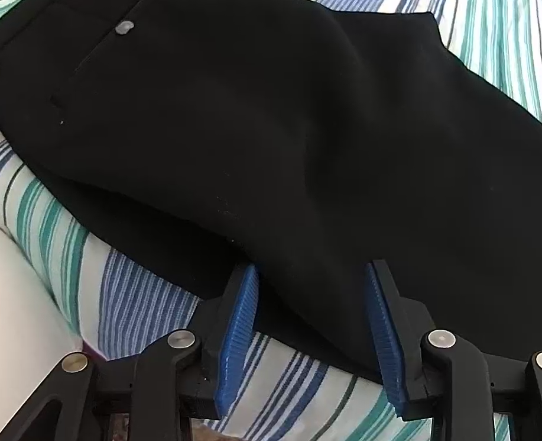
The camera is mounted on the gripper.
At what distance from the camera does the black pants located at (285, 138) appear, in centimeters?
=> 16.5cm.
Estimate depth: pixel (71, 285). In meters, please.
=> 0.166m.
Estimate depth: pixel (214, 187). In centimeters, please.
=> 14.3cm.
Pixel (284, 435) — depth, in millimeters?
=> 157mm.
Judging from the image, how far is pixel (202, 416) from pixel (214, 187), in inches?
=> 3.6in.
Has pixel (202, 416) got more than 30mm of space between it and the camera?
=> Yep.
